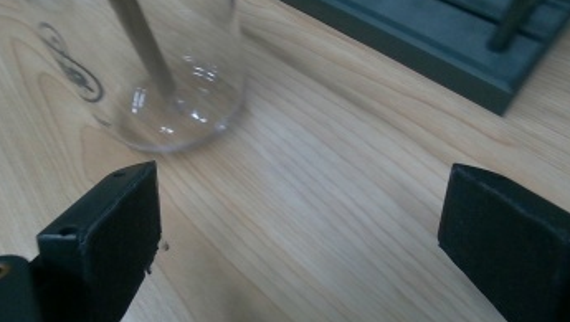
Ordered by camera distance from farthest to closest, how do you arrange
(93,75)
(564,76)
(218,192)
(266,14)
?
1. (266,14)
2. (564,76)
3. (218,192)
4. (93,75)

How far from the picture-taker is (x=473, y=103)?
0.565 ft

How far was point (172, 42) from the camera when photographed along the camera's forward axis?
0.389 feet

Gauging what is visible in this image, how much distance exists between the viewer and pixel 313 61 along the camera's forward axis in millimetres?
195

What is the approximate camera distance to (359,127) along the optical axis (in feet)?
0.544

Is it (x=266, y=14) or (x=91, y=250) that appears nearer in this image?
(x=91, y=250)

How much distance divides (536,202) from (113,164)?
0.505 ft

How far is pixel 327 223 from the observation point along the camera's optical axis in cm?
13.9

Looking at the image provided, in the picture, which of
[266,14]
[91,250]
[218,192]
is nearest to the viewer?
[91,250]

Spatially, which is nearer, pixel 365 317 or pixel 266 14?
pixel 365 317

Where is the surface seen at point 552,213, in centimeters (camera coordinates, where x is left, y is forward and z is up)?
(-5.0, 7.0, -1.0)

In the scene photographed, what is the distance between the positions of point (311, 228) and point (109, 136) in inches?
4.21

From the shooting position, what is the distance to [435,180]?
148mm

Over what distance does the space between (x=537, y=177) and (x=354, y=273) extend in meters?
0.085

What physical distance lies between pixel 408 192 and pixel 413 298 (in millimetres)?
41

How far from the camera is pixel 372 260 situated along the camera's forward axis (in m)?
0.130

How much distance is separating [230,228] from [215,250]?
0.010 m

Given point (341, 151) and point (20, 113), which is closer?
point (341, 151)

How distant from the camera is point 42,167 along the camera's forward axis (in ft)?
0.522

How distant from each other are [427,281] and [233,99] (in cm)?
10.6

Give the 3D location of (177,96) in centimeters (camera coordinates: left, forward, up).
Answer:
(4.1, 13.5, 2.5)

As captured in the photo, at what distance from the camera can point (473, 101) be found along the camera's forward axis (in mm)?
173

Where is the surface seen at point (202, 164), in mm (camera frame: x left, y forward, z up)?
(37, 157, -1)
